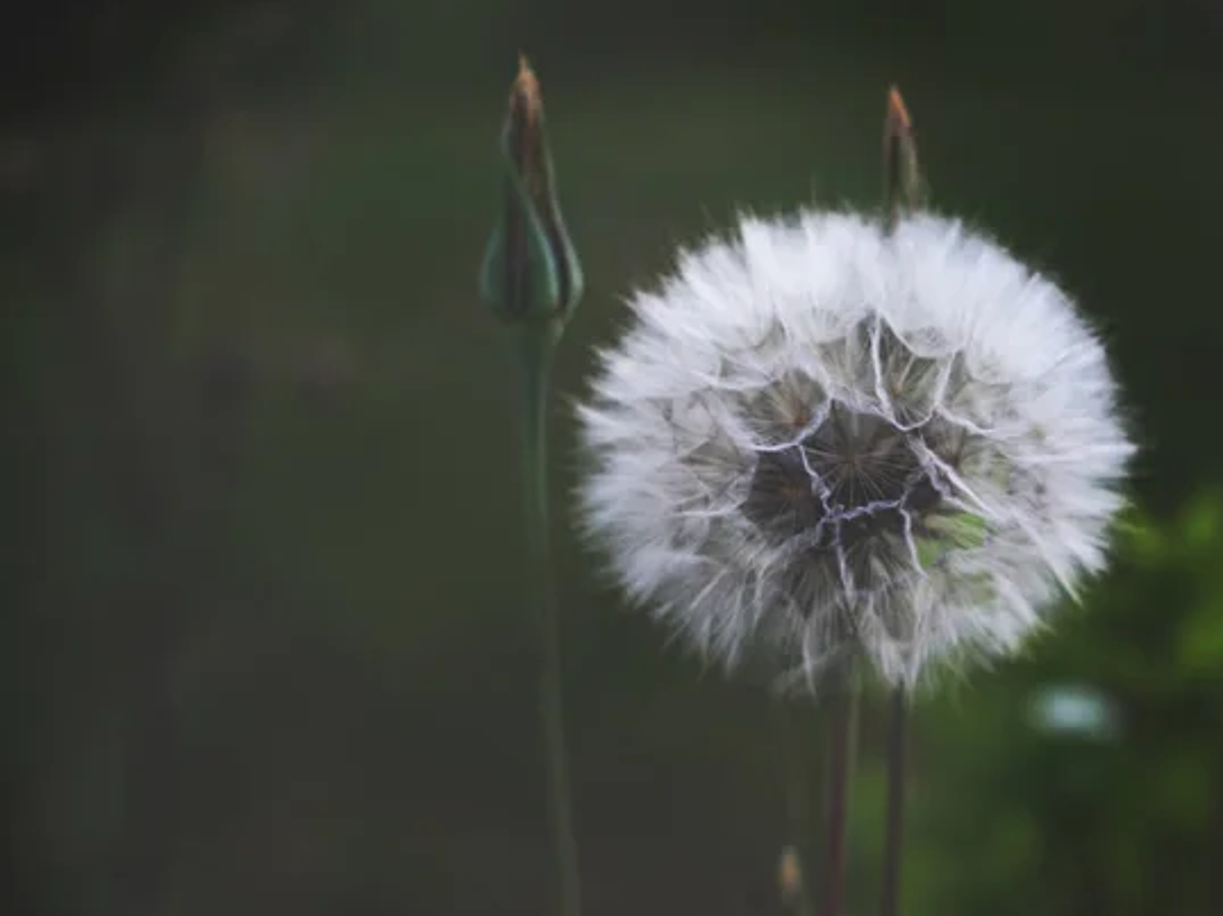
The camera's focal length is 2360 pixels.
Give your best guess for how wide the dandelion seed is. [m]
0.071
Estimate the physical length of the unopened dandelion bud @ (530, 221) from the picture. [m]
0.033
